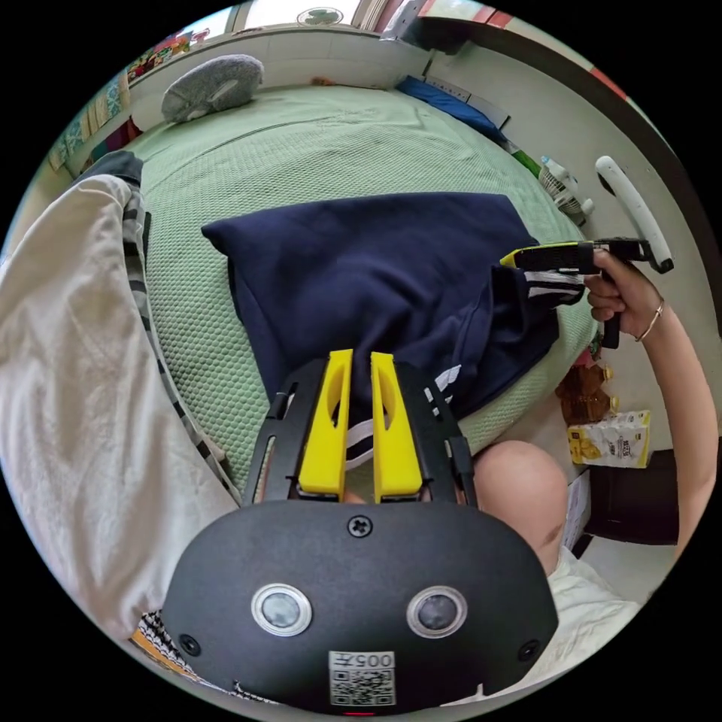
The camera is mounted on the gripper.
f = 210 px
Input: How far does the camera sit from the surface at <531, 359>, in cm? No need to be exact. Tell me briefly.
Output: The depth is 27 centimeters.
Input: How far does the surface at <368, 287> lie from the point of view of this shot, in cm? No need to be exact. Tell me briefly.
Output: Approximately 23 centimeters.
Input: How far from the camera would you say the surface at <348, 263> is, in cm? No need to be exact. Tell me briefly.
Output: It's about 24 centimeters away.
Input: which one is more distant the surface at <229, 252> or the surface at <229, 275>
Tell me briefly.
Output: Probably the surface at <229, 275>.
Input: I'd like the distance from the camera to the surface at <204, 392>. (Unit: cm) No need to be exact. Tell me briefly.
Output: Close to 20 centimeters.
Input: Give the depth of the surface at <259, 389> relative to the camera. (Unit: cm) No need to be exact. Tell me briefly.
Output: Depth: 21 centimeters.
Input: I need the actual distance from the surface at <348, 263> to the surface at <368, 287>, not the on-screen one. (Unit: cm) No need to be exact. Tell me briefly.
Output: Roughly 4 centimeters in a straight line.
